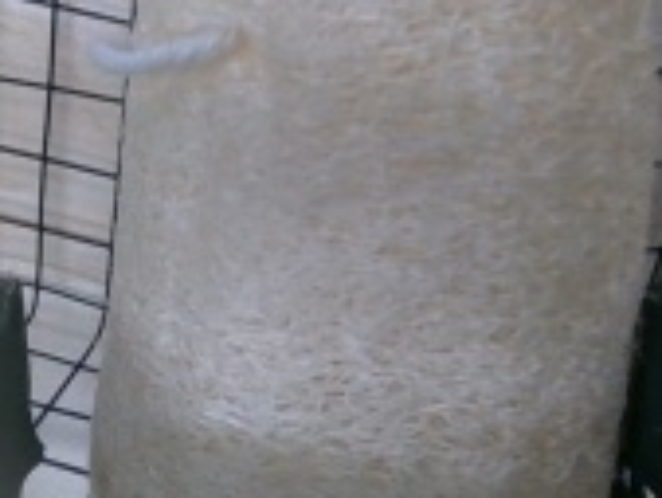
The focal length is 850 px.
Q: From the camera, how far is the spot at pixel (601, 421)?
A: 0.083 m
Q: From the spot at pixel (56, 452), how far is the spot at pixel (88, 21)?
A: 0.084 m
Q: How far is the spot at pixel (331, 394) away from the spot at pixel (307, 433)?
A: 0.004 m
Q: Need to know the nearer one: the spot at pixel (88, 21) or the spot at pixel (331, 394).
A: the spot at pixel (331, 394)
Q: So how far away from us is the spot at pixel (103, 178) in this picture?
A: 0.147 m
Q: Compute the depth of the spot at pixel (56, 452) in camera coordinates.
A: 0.165 m
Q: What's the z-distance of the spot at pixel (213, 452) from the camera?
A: 0.075 m
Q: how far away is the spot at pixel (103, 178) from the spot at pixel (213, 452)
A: 0.084 m
